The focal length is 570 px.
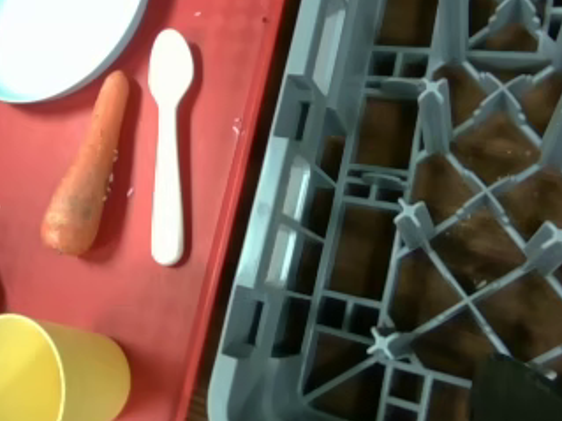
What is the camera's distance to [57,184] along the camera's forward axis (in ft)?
1.314

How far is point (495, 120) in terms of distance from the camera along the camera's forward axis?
31.8cm

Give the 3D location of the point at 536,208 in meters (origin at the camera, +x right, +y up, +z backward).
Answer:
(0.127, 0.002, -0.308)

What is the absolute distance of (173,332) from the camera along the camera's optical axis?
1.153 feet

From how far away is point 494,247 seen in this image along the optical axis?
311mm

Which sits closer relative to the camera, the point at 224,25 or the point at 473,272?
the point at 473,272

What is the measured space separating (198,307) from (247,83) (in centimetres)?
14.6

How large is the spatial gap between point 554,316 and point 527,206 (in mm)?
54

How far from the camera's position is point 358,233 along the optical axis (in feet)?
1.082

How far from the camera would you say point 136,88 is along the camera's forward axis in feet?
1.291

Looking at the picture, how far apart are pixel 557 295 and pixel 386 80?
13.9cm

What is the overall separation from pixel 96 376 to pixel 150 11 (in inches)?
10.10

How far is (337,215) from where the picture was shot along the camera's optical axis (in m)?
0.326

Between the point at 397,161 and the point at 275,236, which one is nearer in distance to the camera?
the point at 275,236

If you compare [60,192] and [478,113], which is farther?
[60,192]

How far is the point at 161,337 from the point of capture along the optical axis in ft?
1.158

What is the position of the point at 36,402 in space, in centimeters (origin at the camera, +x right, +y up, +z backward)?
(-14.5, -11.4, -32.8)

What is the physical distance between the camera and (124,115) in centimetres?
39.2

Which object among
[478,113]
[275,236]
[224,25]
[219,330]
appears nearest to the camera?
[275,236]

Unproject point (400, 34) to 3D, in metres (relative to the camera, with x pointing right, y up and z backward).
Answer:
(0.070, 0.105, -0.346)

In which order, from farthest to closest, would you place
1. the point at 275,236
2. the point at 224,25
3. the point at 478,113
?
the point at 224,25 > the point at 478,113 > the point at 275,236

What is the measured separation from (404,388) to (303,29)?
0.184 metres

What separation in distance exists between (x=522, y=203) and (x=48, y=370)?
11.19 inches
